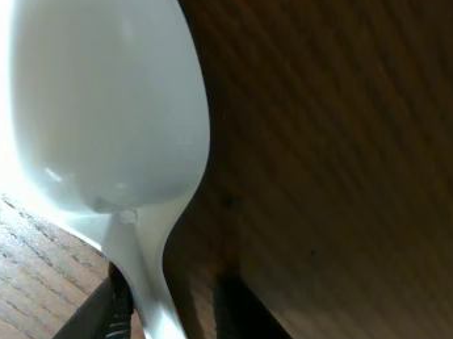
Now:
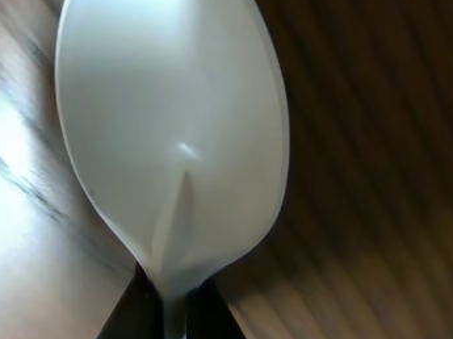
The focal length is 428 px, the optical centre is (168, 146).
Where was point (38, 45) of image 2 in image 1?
out of view
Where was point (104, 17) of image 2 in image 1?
out of view
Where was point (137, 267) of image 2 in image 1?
on the gripper
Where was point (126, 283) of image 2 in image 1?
on the gripper
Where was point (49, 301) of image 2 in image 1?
out of view
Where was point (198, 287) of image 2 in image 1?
on the gripper
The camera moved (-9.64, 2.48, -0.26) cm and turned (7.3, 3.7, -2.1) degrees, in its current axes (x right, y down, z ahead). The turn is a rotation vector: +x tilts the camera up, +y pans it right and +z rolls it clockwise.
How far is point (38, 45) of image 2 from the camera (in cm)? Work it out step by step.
In image 1: out of view, so can't triangulate
Depth ~ 7.2 cm
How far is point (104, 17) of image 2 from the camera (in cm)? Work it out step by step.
In image 1: out of view, so can't triangulate
Depth ~ 6.8 cm
